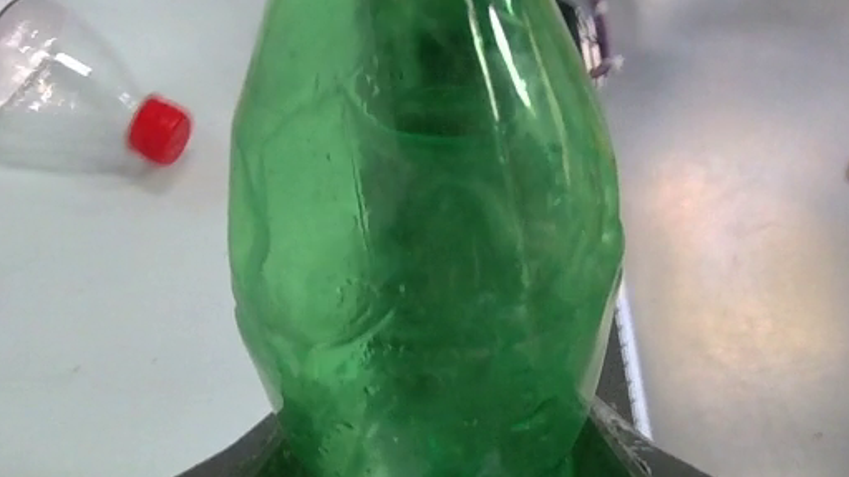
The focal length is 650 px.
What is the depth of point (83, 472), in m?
0.286
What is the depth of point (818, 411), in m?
0.403
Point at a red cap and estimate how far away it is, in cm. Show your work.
Position in the image: (160, 130)
Endpoints: (146, 158), (173, 104)
Span in pixels = sqrt((173 - 146)^2 + (158 - 104)^2) = 60 px
Real span ≈ 3.0 cm
Depth = focal length * real span / span in pixels = 650 * 3.0 / 60 = 32.5 cm
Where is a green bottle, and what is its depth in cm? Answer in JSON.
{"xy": [425, 234], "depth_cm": 8.4}
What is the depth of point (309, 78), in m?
0.079
